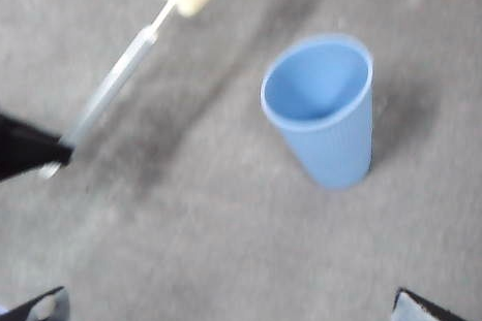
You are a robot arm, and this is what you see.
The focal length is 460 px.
**Question:** Determine the axial distance between the fingertips and the cup. Answer in inches.
**Answer:** Around 11.4 inches.

**Question:** Is the gripper currently to the right of the cup, so that it must move left? Reply YES or NO.
**Answer:** NO.

**Question:** How far above or below the gripper's pointing line is the cup in the wrist camera image (inches)?
**Answer:** 0.8 inches up.

